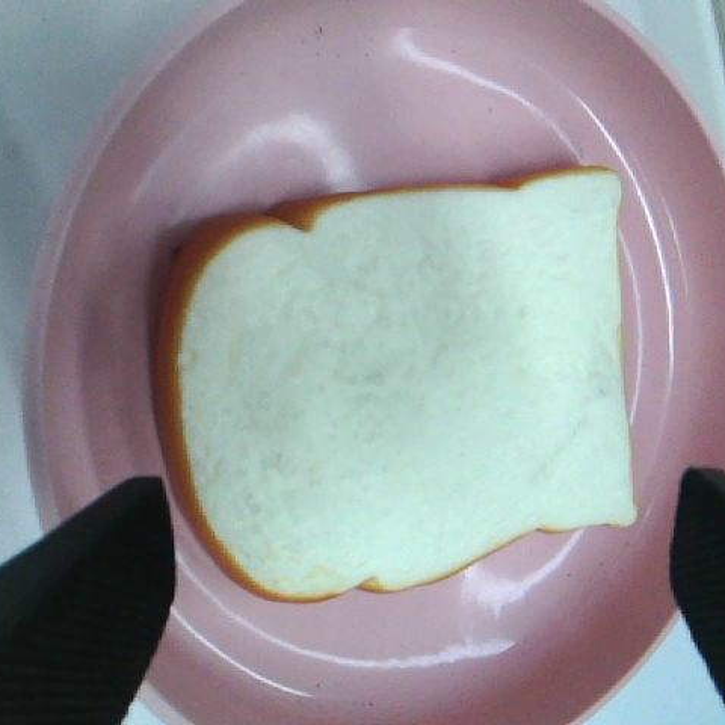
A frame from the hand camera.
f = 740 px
If the gripper moves 49 mm in the direction it points, is it still short of the pink plate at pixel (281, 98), or not?
=> yes
Left or right: where is the pink plate relative to the jaws?
=> left
Vertically, in the tool's frame, how far is it from the tool tip's line to the pink plate? [mm]
=> up by 61 mm
